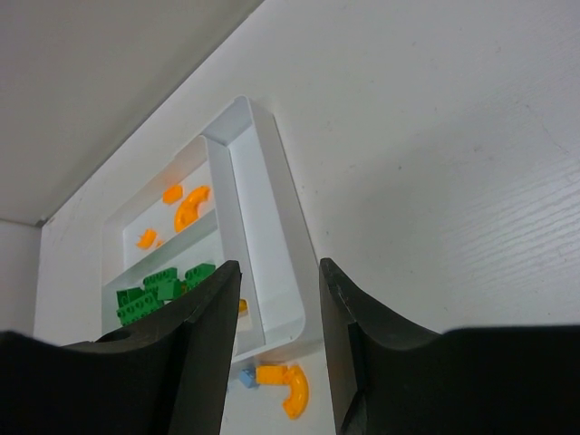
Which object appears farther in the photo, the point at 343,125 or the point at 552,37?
the point at 343,125

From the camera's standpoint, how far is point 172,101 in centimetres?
57.0

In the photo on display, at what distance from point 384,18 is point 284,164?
0.173 m

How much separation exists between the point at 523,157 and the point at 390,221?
0.345 ft

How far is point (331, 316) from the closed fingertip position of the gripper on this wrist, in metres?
0.051

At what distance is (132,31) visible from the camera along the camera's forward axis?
1.651 feet

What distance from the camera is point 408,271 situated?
0.281m

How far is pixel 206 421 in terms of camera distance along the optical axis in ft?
0.292

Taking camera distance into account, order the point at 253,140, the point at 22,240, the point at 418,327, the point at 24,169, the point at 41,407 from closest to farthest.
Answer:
the point at 41,407 < the point at 418,327 < the point at 253,140 < the point at 24,169 < the point at 22,240

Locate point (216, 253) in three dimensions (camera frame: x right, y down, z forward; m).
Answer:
(-0.089, 0.039, 0.421)

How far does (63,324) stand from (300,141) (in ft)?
1.904

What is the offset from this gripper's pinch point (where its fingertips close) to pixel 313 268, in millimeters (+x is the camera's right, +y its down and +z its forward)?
(24, 25, 174)

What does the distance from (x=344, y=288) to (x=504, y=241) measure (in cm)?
18.8

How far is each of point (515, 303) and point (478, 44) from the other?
0.663ft

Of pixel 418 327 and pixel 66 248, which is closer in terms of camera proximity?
pixel 418 327

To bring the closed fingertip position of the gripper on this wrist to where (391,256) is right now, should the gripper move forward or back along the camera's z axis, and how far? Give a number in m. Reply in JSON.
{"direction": "forward", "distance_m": 0.142}

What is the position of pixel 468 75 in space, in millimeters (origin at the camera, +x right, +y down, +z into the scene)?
(142, -116, 284)

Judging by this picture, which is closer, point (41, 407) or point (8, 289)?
point (41, 407)

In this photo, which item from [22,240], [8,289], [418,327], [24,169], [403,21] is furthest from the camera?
[22,240]

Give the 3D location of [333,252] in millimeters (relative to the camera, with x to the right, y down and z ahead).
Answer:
(38, 29, 326)

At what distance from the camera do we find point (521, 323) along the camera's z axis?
22.8 cm

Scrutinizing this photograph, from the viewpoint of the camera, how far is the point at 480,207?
0.258 m

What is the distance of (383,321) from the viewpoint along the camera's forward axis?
0.271 feet

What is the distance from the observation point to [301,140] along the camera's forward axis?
0.381m

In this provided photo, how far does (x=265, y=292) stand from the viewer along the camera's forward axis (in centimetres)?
36.3

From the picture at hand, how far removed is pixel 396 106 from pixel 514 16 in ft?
0.347

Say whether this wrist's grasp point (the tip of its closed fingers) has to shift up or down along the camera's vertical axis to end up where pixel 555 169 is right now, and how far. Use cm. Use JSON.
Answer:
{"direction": "up", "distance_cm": 5.3}
